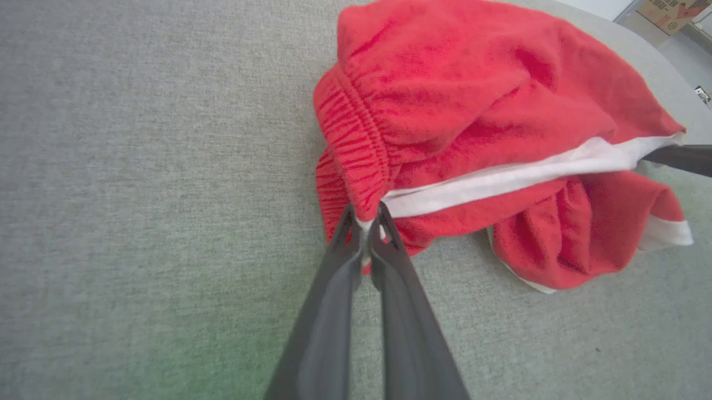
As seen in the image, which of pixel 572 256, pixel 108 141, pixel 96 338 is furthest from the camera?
pixel 572 256

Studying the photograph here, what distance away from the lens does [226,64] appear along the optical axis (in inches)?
5.35

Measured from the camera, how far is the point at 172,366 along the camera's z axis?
86 millimetres

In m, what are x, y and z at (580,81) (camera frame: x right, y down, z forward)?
(0.131, -0.062, 0.152)

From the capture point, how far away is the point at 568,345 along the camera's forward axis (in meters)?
0.13

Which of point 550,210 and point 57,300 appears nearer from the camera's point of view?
point 57,300

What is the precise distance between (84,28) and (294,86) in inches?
4.14

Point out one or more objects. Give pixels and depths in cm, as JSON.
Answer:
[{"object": "gathered waistband", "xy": [356, 138], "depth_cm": 9.2}]

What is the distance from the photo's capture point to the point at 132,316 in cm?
8.7

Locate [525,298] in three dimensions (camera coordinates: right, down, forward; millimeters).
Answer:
(85, 55, 132)

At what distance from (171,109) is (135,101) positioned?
0.01m

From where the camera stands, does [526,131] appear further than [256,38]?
No

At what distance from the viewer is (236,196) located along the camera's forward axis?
11.1 centimetres

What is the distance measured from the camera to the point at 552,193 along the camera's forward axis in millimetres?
122

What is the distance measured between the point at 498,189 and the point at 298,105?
0.10 metres

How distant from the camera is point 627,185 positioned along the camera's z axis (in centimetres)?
12.7

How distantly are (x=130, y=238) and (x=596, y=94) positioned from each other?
0.24 meters

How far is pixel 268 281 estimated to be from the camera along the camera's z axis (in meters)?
0.10
